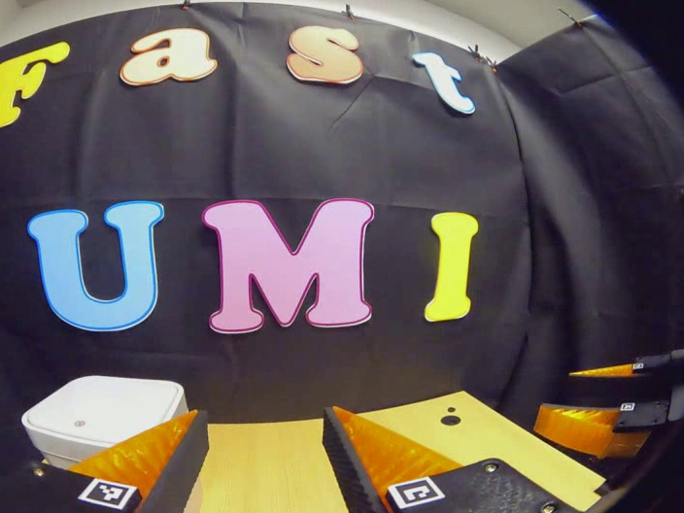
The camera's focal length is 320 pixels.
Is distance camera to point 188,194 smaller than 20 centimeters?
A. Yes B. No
B
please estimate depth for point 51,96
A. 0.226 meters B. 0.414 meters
B
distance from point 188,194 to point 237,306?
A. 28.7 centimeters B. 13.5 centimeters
A
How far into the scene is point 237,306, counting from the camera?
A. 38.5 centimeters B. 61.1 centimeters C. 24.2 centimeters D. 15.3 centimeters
B
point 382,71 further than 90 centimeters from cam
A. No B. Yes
A
